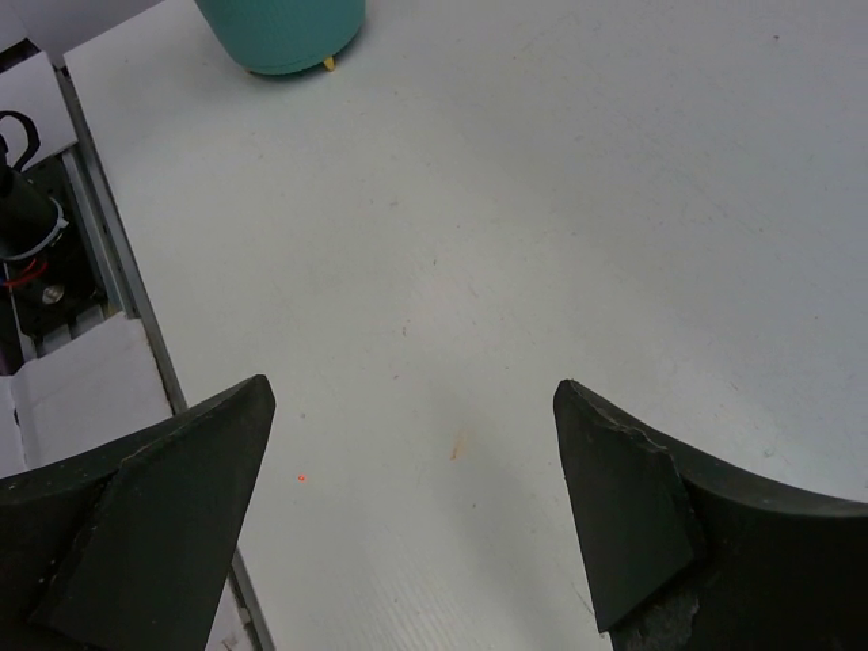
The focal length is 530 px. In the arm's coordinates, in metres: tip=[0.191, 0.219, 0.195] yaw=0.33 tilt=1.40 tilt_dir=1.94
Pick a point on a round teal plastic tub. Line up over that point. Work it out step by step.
Round teal plastic tub: pixel (273, 37)
Spot straight below the gripper: (478, 512)
Offset right in the image ≈ -0.158 m
Offset up in the image ≈ 0.384 m
Image right, in the arm's axes = (cos(yaw), sin(yaw)) = (cos(0.33), sin(0.33)) = (0.946, 0.324)
Image up, in the arm's axes = (-sin(yaw), cos(yaw)) = (-0.324, 0.946)
Move = offset right * image right + offset up * image up = -0.158 * (0.946, 0.324) + 0.384 * (-0.324, 0.946) = (-0.274, 0.312) m
New position = tip + move = (0.191, 0.219) + (-0.274, 0.312) = (-0.083, 0.531) m
Length of the move = sqrt((-0.274)^2 + 0.312^2) = 0.415 m
Lined up before moving (within 0.02 m)? 0.415 >= 0.02, so no
